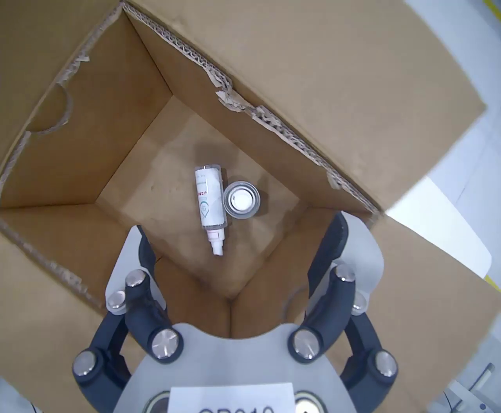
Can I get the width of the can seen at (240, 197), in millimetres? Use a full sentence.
The width across the can seen at (240, 197) works out to 42 mm.
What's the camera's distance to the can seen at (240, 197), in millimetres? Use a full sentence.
Judging by eye, the can seen at (240, 197) is 211 mm from the camera.
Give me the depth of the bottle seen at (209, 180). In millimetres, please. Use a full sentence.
The bottle seen at (209, 180) has a depth from the camera of 275 mm.
